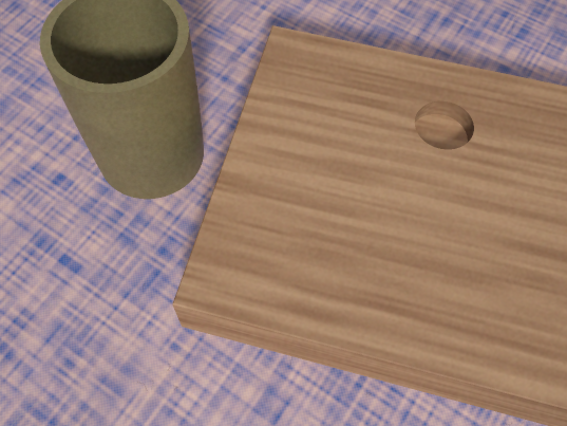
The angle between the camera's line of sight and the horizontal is 62 deg.
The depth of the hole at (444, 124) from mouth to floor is 0.9 centimeters.
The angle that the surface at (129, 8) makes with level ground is 90 deg.
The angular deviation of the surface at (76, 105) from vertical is 1 deg.
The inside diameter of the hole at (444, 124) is 2.4 centimeters.
